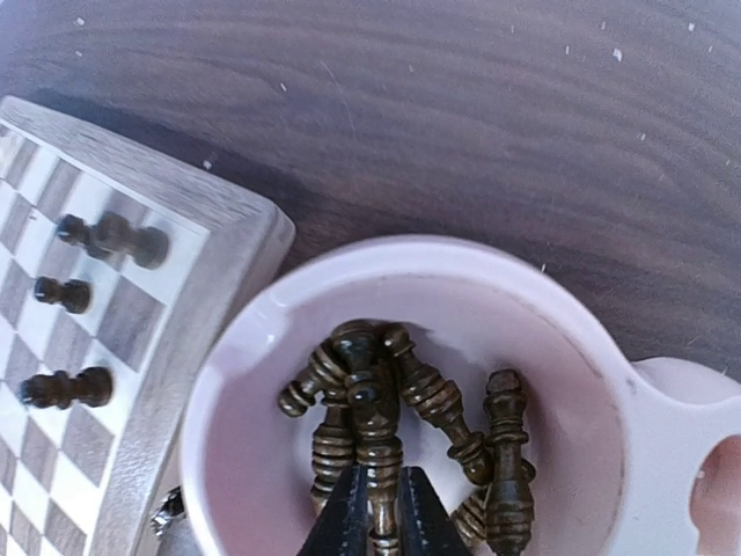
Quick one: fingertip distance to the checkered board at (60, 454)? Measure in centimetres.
15.6 cm

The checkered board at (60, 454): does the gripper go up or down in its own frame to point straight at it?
down

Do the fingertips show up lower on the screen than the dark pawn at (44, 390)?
yes

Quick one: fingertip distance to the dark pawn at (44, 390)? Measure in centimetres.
11.6 cm

